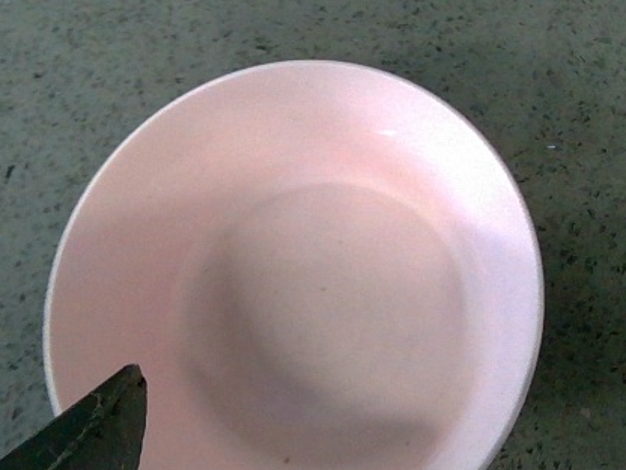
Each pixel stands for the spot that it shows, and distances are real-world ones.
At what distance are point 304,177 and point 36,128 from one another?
104mm

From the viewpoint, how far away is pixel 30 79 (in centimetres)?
22.9

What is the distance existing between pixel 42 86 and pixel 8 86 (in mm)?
15

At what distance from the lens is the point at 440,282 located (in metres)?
0.168

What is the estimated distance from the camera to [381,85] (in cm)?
14.6

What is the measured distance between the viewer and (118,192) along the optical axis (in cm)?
16.2

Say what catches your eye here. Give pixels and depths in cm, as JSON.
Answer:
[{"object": "bowl", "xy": [301, 317], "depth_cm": 17.5}]

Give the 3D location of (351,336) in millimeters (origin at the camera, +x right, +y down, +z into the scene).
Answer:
(11, 29, 170)

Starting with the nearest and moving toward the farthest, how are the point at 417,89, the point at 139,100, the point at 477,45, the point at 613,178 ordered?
1. the point at 417,89
2. the point at 613,178
3. the point at 477,45
4. the point at 139,100

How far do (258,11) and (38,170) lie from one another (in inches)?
3.72

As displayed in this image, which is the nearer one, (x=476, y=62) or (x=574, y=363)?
(x=574, y=363)

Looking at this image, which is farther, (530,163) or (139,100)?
(139,100)

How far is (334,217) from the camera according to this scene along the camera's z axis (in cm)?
18.2

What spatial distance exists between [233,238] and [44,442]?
11.0 centimetres

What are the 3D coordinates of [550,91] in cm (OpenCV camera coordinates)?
(7.2, -4.4, 18.0)

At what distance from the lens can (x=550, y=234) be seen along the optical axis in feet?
0.554

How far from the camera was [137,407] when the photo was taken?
0.099 metres

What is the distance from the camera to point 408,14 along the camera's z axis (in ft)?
0.653
